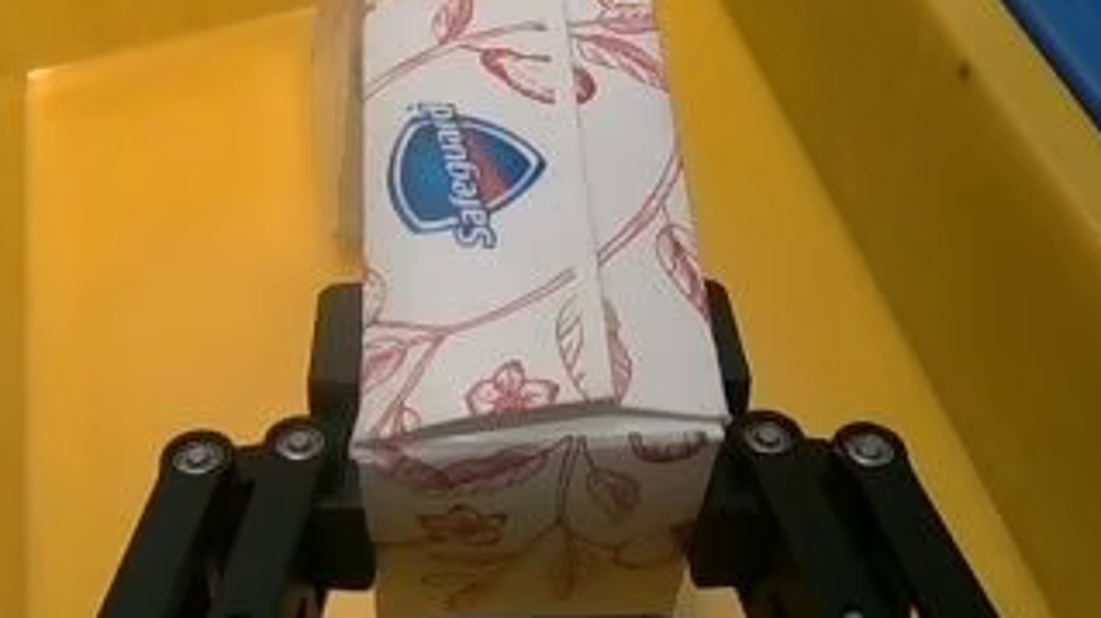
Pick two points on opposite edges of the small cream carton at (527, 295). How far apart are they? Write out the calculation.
Actual span ≈ 3.7 cm
Endpoints: (368, 298), (706, 292)
Apparent span = √((706 - 368)² + (298 - 292)²) = 338 px
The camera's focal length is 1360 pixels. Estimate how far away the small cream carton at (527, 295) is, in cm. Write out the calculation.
Distance = focal length · actual span / apparent span = 1360 · 3.7 / 338 = 14.9 cm
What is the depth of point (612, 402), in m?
0.142
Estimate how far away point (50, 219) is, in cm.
27.7
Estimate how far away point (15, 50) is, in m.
0.294
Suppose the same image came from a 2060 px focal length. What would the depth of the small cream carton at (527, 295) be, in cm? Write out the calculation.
Distance = focal length · actual span / apparent span = 2060 · 3.7 / 338 = 22.6 cm
